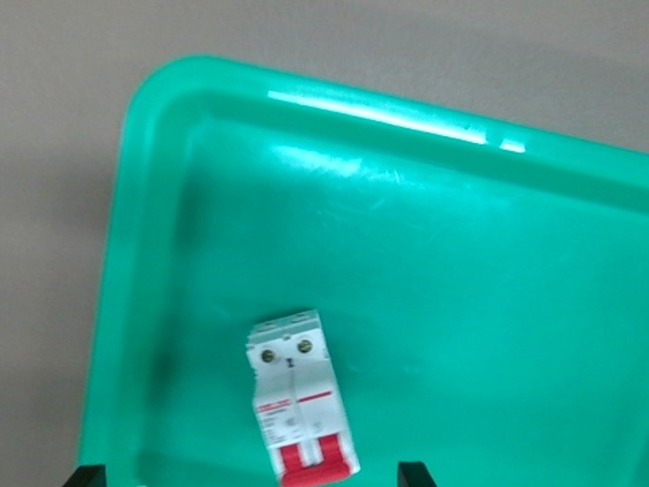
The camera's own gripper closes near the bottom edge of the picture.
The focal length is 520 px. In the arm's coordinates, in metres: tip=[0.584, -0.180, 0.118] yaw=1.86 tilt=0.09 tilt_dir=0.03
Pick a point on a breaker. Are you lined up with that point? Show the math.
Breaker: at (300, 402)
Where the gripper would land: (263, 391)
Error right in the picture ≈ 0.016 m
Error up in the picture ≈ -0.003 m
Picture right, in the arm's axes = (cos(yaw), sin(yaw)) = (cos(1.86), sin(1.86)) = (-0.285, 0.958)
Picture up, in the arm's axes = (-sin(yaw), cos(yaw)) = (-0.958, -0.285)
Move = error right * picture right + error up * picture up = 0.016 * (-0.285, 0.958) + (-0.003) * (-0.958, -0.285) = (-0.002, 0.016) m
Target = tip + move = (0.584, -0.180) + (-0.002, 0.016) = (0.582, -0.164) m
Distance to move = sqrt((-0.002)^2 + 0.016^2) = 0.016 m
Lined up (within 0.02 m)? 0.016 < 0.02, so yes
